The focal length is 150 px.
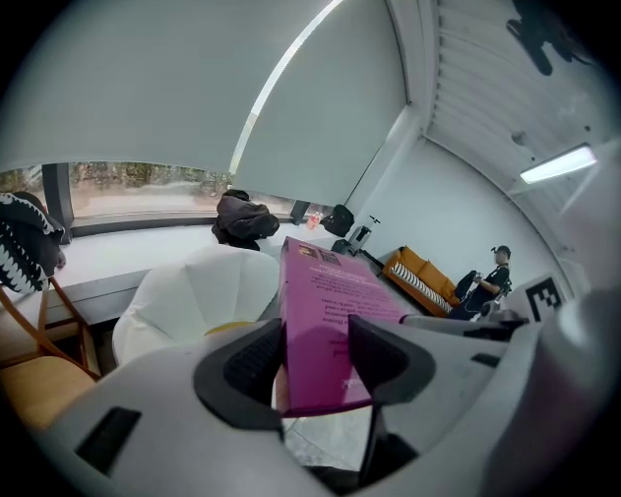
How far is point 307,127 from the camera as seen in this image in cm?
77.9

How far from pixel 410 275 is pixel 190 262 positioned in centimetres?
278.8

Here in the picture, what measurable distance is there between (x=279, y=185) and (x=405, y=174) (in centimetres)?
259.1

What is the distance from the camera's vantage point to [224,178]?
69.0 centimetres

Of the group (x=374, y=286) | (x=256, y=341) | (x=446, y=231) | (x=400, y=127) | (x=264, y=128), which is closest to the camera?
(x=256, y=341)

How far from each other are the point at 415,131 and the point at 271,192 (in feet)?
8.455

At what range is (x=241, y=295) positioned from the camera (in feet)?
2.095

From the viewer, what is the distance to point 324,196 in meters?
1.508

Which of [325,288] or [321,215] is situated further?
[321,215]

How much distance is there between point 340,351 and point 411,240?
9.968 ft

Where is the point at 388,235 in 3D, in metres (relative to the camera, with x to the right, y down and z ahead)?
(1.509, -0.246, 2.682)

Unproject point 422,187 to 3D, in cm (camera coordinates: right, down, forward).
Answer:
(205.0, -111.0, 221.3)

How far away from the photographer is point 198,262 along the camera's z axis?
0.512 meters

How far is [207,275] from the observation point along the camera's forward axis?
529 mm

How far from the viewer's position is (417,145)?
2.092 m

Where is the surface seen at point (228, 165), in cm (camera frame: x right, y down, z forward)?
(-40.4, -40.9, 62.2)

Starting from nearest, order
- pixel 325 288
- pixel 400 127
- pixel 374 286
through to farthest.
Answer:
pixel 325 288 → pixel 374 286 → pixel 400 127

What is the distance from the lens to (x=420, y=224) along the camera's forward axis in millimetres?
2341

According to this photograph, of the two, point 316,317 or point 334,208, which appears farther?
point 334,208

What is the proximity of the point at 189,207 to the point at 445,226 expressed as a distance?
11.365 ft

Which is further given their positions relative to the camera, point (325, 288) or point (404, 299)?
point (404, 299)

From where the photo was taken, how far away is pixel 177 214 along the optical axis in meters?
0.665

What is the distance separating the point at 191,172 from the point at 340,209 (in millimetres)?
1621
